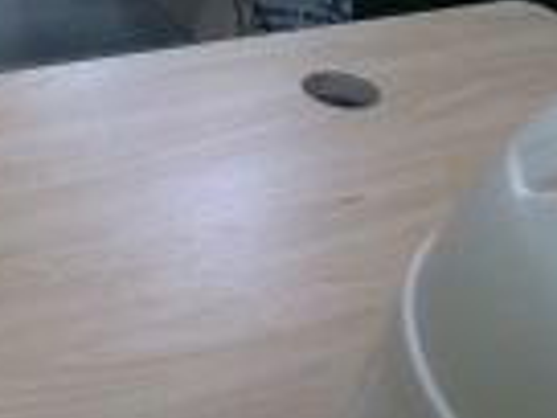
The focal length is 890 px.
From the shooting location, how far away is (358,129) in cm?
52.6

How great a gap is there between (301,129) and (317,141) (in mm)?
15

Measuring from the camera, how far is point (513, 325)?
0.504 feet

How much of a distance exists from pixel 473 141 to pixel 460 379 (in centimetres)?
38.8

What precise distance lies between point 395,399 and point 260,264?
0.236 metres

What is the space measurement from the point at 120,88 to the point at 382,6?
1194 millimetres

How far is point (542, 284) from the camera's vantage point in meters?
0.152

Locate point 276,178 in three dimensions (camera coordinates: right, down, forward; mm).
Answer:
(-2, -15, 469)

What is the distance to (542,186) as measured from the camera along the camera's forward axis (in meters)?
0.165

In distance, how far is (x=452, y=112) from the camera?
559 millimetres

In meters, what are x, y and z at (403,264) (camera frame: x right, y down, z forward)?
(0.057, 0.027, 0.426)

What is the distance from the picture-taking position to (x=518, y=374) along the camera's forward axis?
0.494 ft

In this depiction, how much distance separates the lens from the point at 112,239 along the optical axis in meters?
0.405

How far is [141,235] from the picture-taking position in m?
0.412

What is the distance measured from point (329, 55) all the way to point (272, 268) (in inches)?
9.40

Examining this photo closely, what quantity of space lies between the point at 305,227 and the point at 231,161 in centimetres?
6.4

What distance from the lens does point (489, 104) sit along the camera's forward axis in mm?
577

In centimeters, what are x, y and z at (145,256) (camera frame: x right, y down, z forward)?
(-6.1, 2.2, 39.9)
